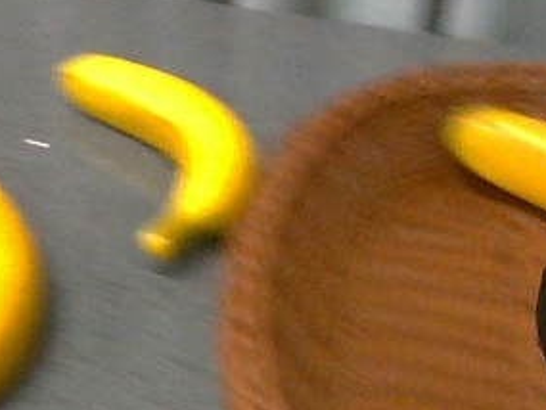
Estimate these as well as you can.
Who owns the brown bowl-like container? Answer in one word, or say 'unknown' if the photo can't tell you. Unknown
What distance separates the banana basket at pixel (297, 286) from the camera? 319 millimetres
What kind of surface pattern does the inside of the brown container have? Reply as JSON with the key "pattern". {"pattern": "wood-grain-like streaks"}
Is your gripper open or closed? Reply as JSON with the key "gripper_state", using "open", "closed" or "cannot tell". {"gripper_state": "cannot tell"}
What's the depth to the spot at pixel (382, 46)? 590 millimetres
Camera-to-spot at pixel (284, 250) range? 315 millimetres
If I'm looking through this camera, how far away is the spot at pixel (305, 125)? 359 millimetres
